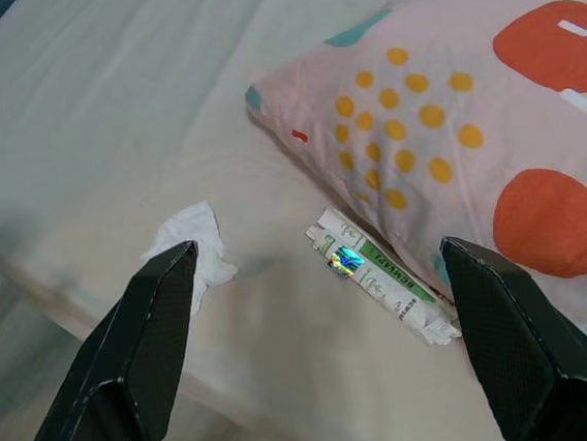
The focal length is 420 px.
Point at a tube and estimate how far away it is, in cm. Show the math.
Pixel: (383, 275)
Edge pixels: (315, 222), (453, 339)
Size in the image = √((453 − 315)² + (339 − 222)²) = 181 px
Physical size ≈ 13.9 cm
Distance from the camera = focal length × physical size / size in the image = 420 × 13.9 / 181 = 32.3 cm
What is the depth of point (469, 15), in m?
0.259
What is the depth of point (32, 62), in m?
0.570
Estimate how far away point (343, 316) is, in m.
0.329
